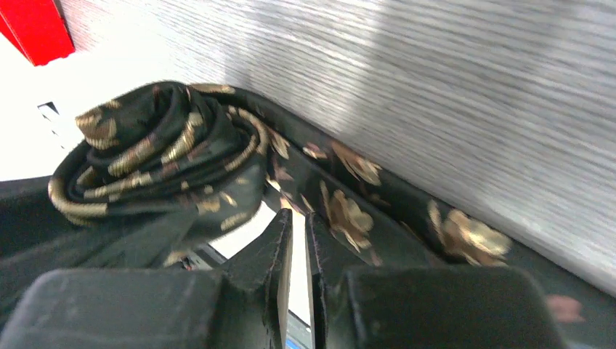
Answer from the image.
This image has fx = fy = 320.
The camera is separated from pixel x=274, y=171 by 163 mm.
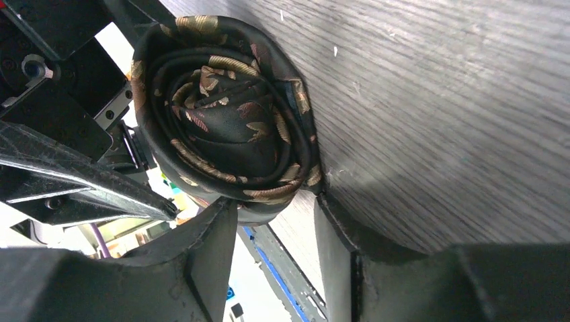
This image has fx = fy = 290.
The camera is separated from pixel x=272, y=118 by 127 mm.
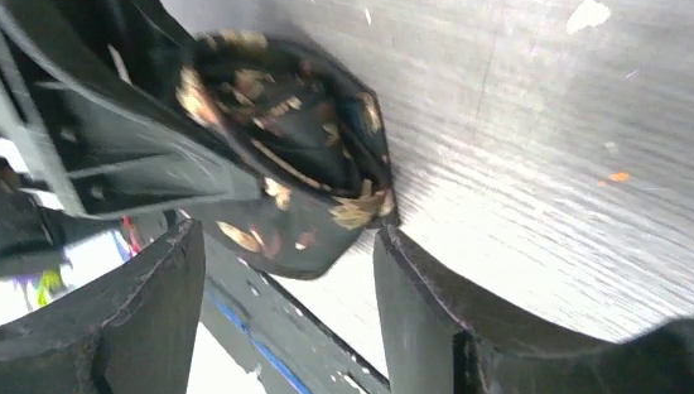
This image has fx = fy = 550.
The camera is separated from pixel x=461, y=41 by 185 mm.
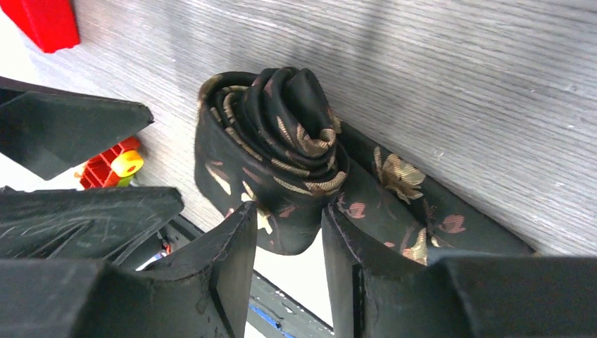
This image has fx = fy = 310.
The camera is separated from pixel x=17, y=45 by 384 mm.
